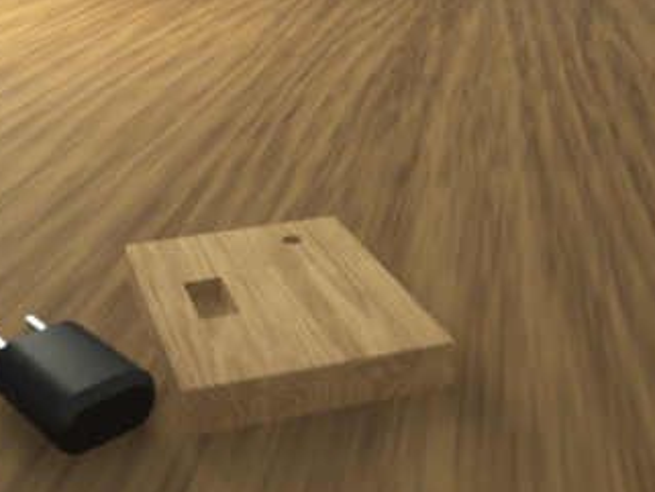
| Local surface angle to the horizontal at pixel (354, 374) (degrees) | 90 deg |
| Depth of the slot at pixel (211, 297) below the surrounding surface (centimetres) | 0.6 cm |
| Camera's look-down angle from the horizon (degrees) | 24 deg |
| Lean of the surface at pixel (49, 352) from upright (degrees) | 90 deg |
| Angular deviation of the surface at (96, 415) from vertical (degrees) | 1 deg |
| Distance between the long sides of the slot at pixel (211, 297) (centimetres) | 1.2 cm |
